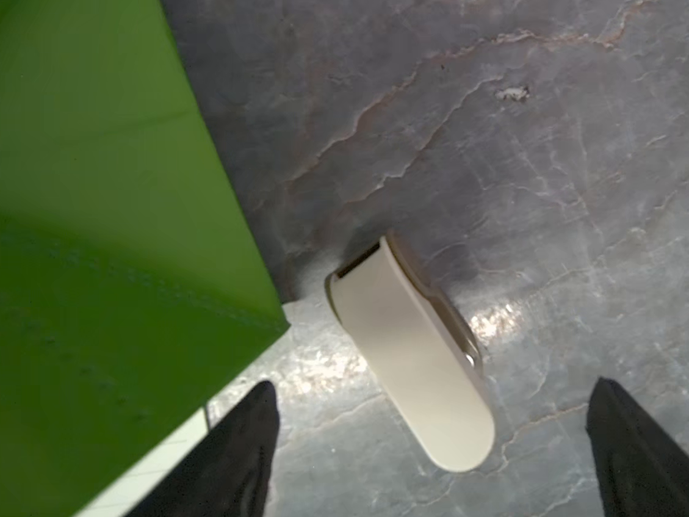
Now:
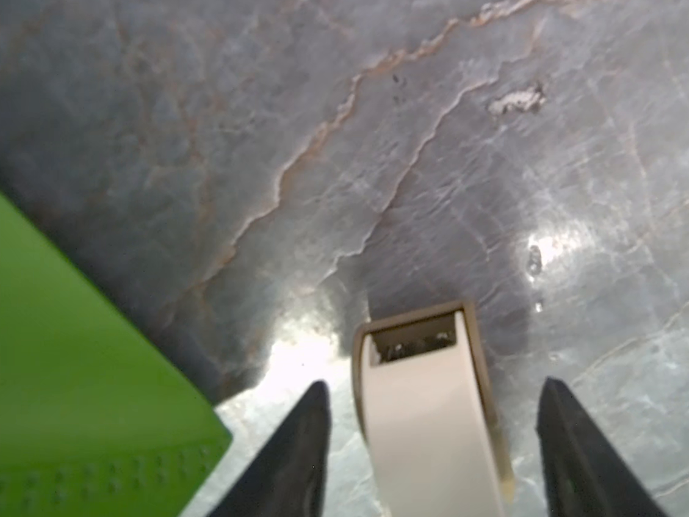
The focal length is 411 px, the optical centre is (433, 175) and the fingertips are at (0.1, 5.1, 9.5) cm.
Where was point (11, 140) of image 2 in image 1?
[193, 61]
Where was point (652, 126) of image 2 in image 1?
[591, 123]
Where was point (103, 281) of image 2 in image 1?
[222, 168]
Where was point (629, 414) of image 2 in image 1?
[566, 330]
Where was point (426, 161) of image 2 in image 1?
[452, 121]
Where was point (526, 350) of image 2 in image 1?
[501, 267]
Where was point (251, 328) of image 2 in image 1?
[316, 221]
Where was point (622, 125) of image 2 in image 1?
[573, 119]
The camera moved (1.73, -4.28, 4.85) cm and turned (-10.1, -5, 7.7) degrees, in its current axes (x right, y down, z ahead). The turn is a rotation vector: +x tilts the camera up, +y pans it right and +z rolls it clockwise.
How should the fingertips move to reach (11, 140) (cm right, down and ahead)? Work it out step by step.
Match in image 1: (193, 61)
Lens distortion: small
With the camera's turn undone = (193, 61) rotated by (10.1, 5, -7.7) degrees = (209, 18)
Shift in x = 209 - 11 = 198 px
Pixels from centre = 209 - 433 = -224 px
Depth = (focal length · move right - pixels from centre · move ahead) / shift = (411 · 1.73 - (-224) · 4.85) / 198 = (711.03 - (-1086.4)) / 198 = 1797.43 / 198 = 9.1 cm
Right of the camera = (x - centre x) · depth / focal length = (11 - 433) · 9.1 / 411 = -9.3 cm
Down from the camera = (y - centre y) · depth / focal length = (140 - 175) · 9.1 / 411 = -0.8 cm
From the fingertips = (right, down, depth) - fingertips = (-9.3, -0.8, 9.1) - (0.1, 5.1, 9.5) = (-9.4, -5.9, -0.4) cm
If I closed now, would that point be between the fingertips? no
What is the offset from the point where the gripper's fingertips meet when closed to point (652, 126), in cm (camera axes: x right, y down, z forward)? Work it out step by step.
Match in image 1: (591, 123)
Lens distortion: small
With the camera's turn undone = (591, 123) rotated by (10.1, 5, -7.7) degrees = (628, 18)
Shift in y = 18 - 126 = -108 px
Pixels from centre = 18 - 175 = -157 px
Depth = (focal length · move down - pixels from centre · move ahead) / shift = (411 · (-4.28) - (-157) · 4.85) / (-108) = (-1759.08 - (-761.45)) / (-108) = -997.63 / (-108) = 9.2 cm
Right of the camera = (x - centre x) · depth / focal length = (652 - 433) · 9.2 / 411 = 4.9 cm
Down from the camera = (y - centre y) · depth / focal length = (126 - 175) · 9.2 / 411 = -1.1 cm
From the fingertips = (right, down, depth) - fingertips = (4.9, -1.1, 9.2) - (0.1, 5.1, 9.5) = (4.8, -6.2, -0.3) cm
If I closed now, would that point be between the fingertips? no
